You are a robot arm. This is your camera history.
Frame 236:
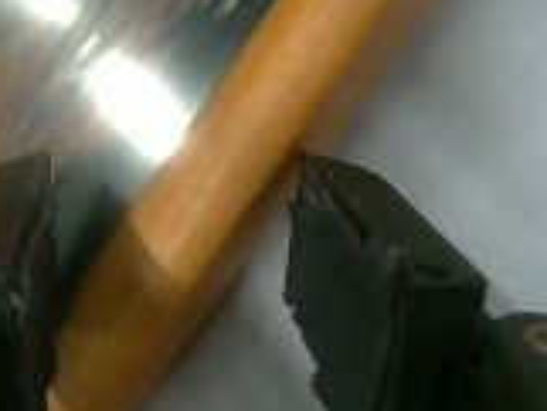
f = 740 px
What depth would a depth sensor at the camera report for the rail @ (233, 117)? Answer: 4.1 in
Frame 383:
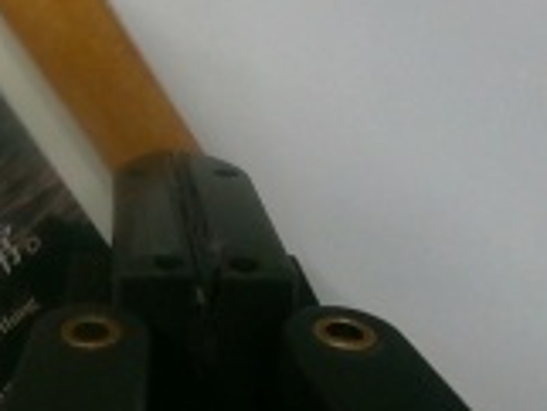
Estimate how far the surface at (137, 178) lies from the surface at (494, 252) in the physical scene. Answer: 3.3 in
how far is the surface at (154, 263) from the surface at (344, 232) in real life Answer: 2.9 in
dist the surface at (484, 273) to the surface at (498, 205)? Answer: 0.6 in
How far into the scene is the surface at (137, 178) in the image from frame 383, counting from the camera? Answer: 3.8 in
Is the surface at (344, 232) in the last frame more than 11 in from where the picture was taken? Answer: no
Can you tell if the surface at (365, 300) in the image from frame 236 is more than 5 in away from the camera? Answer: no
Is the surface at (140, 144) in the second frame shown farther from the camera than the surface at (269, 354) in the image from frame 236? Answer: no
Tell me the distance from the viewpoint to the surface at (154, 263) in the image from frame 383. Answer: 3.1 in
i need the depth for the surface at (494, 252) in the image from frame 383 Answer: 6.1 in
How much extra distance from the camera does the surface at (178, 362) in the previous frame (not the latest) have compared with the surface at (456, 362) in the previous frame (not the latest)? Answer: 2.1 in
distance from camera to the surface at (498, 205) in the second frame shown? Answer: 6.3 in
